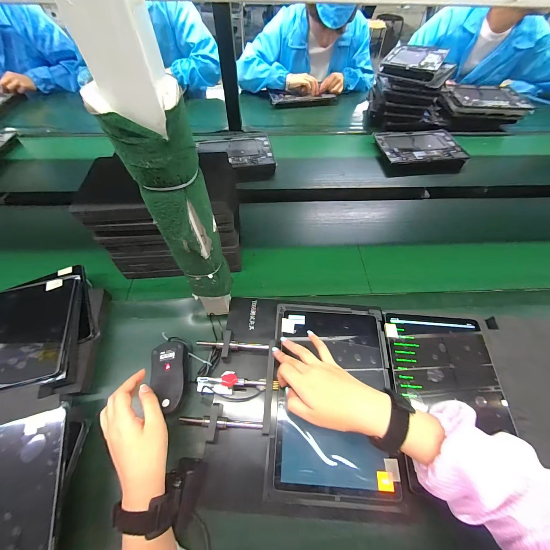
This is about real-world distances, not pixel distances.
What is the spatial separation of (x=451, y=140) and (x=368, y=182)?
370mm

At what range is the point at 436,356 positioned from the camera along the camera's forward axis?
0.42 m

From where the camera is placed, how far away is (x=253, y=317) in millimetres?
472

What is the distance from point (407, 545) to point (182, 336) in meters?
0.43

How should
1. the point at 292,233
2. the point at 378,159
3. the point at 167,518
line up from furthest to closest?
1. the point at 378,159
2. the point at 292,233
3. the point at 167,518

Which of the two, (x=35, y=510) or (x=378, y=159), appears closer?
(x=35, y=510)

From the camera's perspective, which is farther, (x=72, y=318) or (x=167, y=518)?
(x=72, y=318)

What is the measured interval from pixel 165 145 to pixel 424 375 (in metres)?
0.47

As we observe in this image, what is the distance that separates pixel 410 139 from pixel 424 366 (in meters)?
0.76

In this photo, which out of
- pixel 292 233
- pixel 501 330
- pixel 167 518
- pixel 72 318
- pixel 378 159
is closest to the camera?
pixel 167 518

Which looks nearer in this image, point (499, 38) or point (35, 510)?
point (35, 510)

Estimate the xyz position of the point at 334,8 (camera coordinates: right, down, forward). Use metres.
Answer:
(0.187, -0.842, 0.804)

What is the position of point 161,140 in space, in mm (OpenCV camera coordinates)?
(-90, -105, 202)

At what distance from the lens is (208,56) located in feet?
3.25

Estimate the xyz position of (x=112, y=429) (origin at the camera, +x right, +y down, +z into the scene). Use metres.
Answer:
(-0.190, 0.181, 0.299)

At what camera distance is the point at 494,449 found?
274 millimetres

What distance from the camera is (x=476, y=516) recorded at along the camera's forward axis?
26.5 centimetres

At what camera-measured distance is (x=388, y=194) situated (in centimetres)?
70.3

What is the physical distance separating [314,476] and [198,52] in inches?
52.68

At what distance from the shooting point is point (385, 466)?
0.34 metres

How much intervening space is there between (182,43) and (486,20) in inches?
45.71

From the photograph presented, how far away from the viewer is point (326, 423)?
29.9 cm

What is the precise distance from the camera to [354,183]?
738 mm
